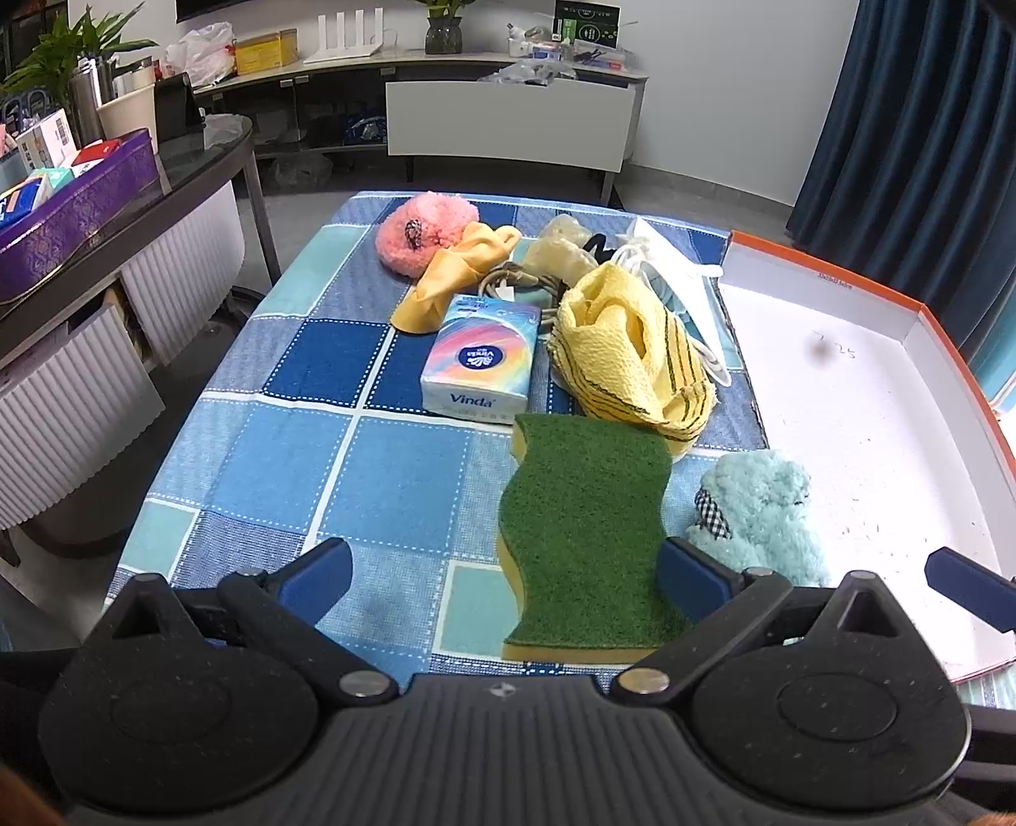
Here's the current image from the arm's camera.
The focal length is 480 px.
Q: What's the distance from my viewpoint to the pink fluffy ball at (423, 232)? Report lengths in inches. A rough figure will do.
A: 10 inches
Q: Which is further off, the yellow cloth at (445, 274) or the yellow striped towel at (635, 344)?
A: the yellow cloth
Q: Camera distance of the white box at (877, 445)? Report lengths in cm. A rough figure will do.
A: 22 centimeters
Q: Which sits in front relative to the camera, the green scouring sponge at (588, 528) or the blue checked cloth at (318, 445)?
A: the green scouring sponge
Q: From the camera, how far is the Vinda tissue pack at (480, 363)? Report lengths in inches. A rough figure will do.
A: 8 inches
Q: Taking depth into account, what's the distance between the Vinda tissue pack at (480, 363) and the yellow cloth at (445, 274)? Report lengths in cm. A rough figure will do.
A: 7 centimeters
